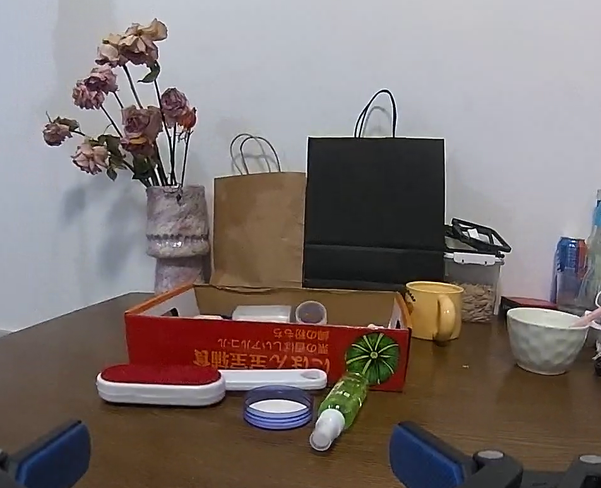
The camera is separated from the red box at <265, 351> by 49.8 cm.
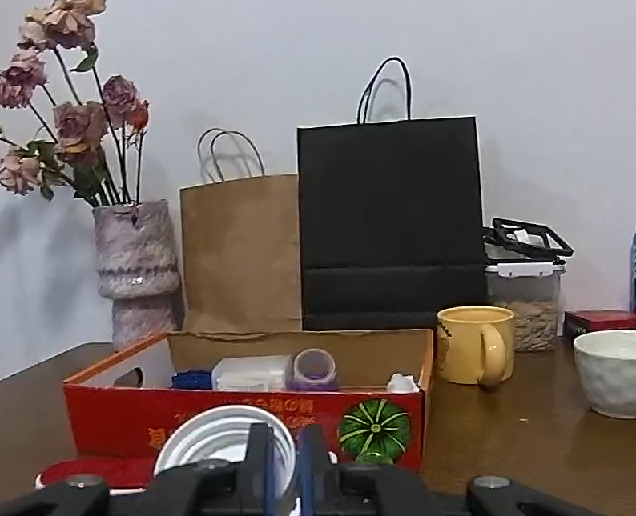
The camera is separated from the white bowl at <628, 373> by 49.5 cm.
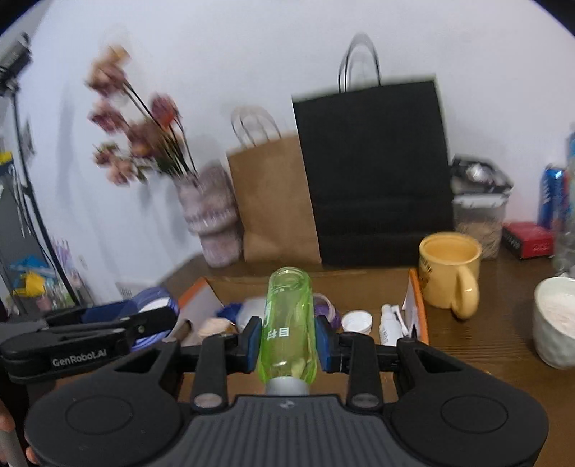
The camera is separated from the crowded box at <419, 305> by 25.5 cm.
